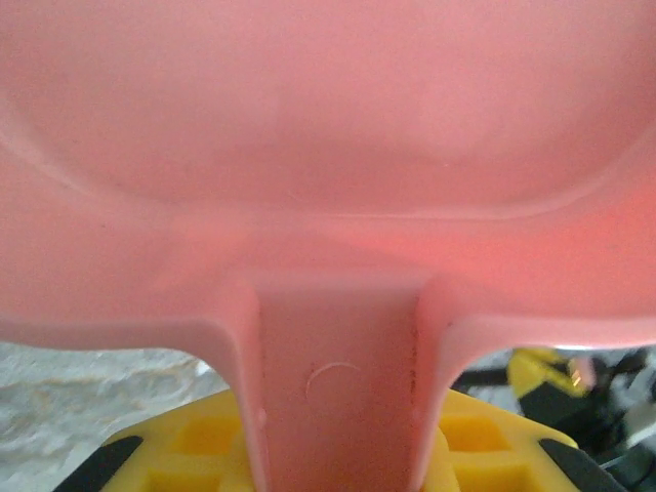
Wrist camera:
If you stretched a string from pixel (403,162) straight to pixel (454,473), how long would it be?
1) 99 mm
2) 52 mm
2
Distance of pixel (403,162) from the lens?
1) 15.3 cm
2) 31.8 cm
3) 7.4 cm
3
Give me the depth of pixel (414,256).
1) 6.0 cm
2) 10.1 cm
1
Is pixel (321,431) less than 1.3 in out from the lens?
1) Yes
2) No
2
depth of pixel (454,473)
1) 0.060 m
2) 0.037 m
1
